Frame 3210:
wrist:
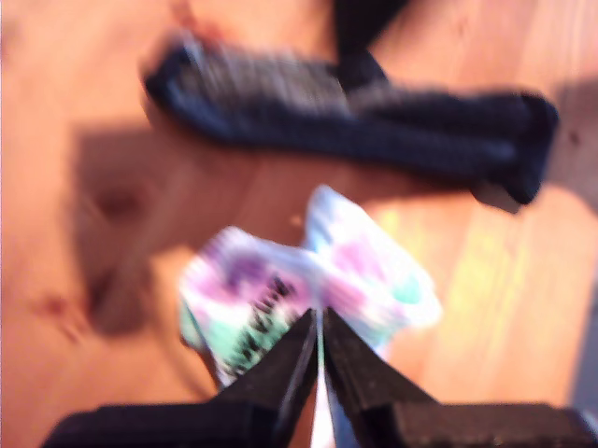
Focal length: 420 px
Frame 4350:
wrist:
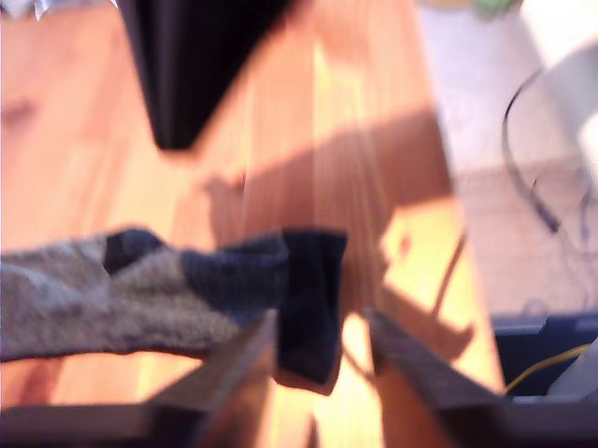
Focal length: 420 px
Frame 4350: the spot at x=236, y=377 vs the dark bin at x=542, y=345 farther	the dark bin at x=542, y=345
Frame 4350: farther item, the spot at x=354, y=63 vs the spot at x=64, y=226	the spot at x=354, y=63
